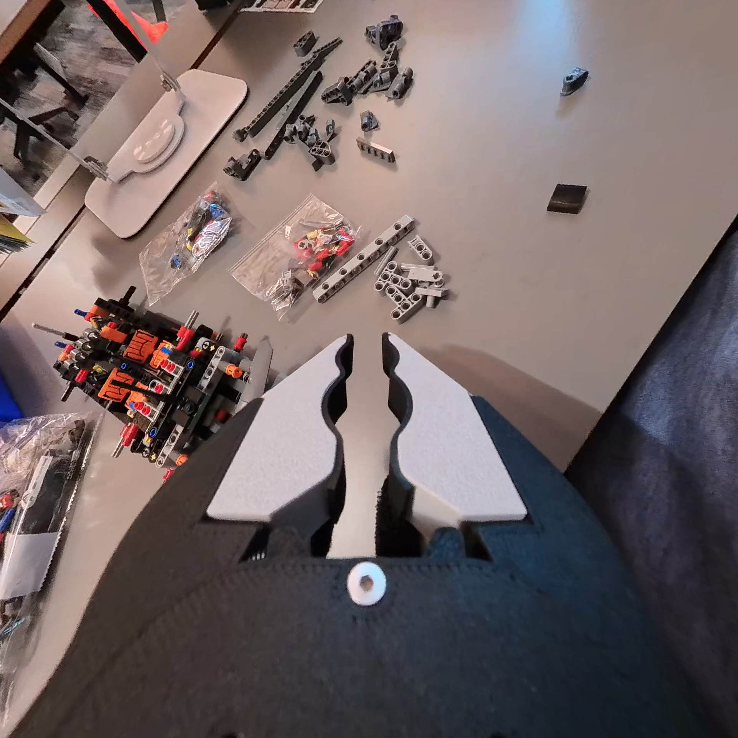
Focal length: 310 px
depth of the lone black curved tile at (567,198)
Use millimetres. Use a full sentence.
The camera sees the lone black curved tile at (567,198) at a depth of 180 mm.
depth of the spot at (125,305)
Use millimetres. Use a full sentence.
The camera sees the spot at (125,305) at a depth of 289 mm.
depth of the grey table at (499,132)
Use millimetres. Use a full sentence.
The camera sees the grey table at (499,132) at a depth of 215 mm.
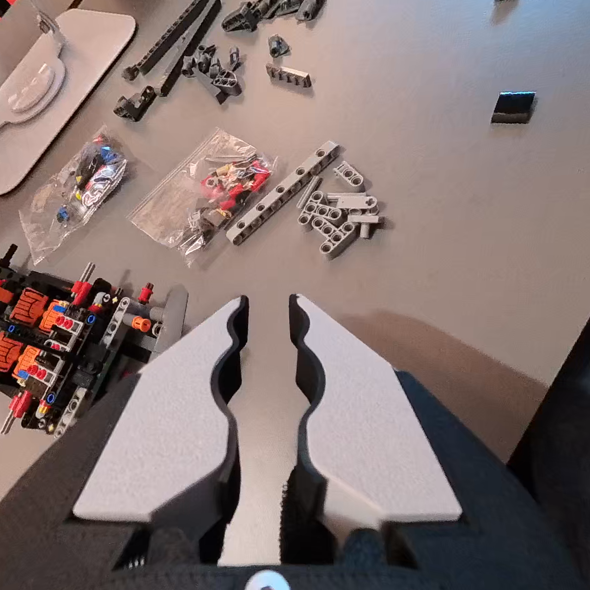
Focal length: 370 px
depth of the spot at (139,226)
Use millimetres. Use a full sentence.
The camera sees the spot at (139,226) at a depth of 255 mm.
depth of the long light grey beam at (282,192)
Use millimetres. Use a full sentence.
The camera sees the long light grey beam at (282,192) at a depth of 236 mm.
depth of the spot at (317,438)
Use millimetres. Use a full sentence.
The camera sees the spot at (317,438) at a depth of 74 mm.
